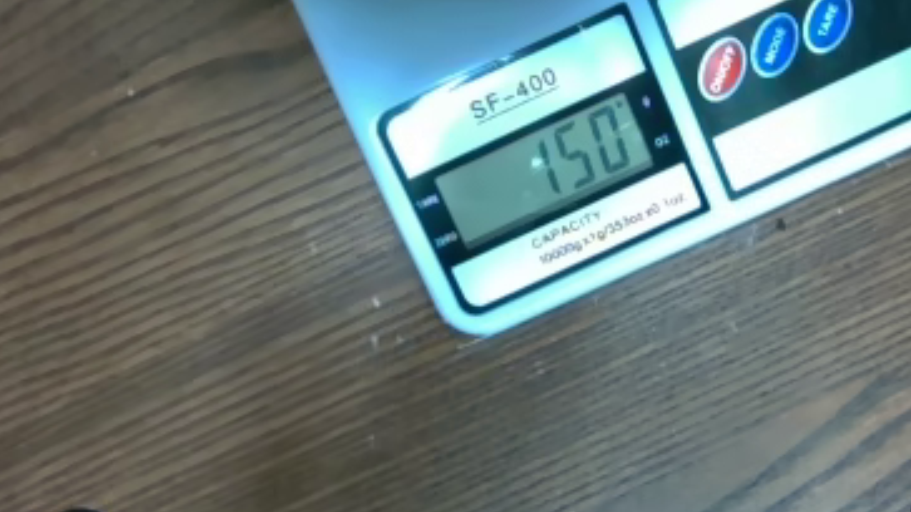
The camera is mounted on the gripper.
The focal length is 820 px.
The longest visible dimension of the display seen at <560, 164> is 0.052 m.
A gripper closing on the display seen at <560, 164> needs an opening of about 0.019 m.
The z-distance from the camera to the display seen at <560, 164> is 0.205 m.
